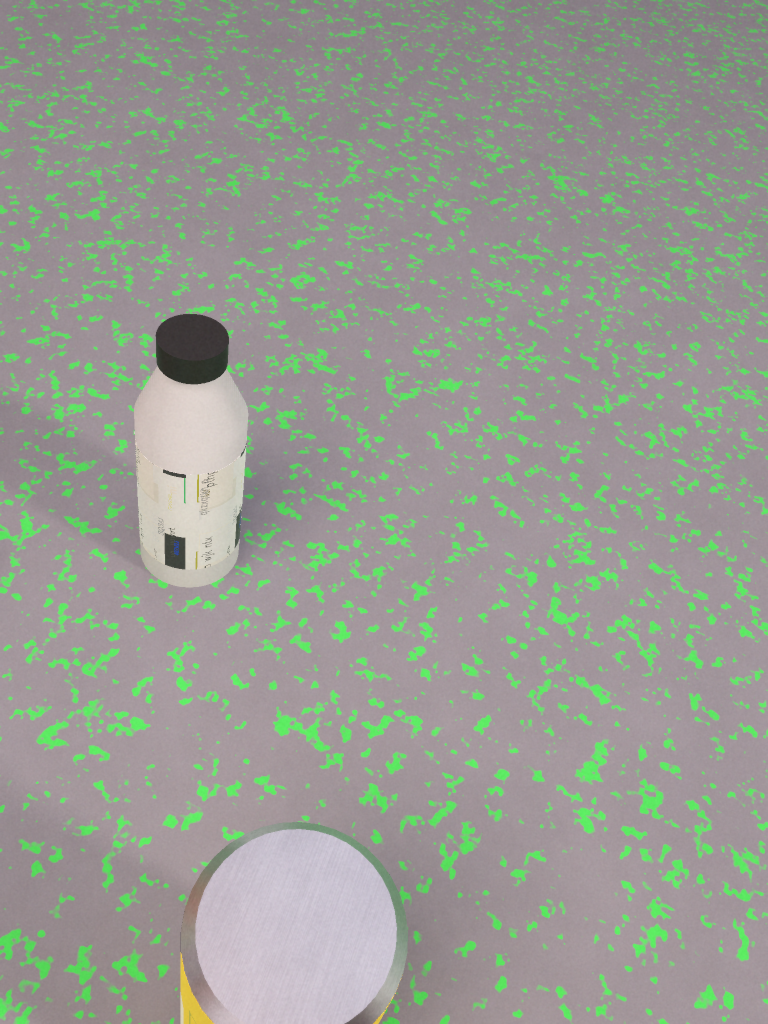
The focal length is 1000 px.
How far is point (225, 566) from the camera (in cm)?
50.8
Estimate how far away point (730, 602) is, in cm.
55.5
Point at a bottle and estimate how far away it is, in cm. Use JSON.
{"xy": [190, 455], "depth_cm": 43.3}
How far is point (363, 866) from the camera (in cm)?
30.2
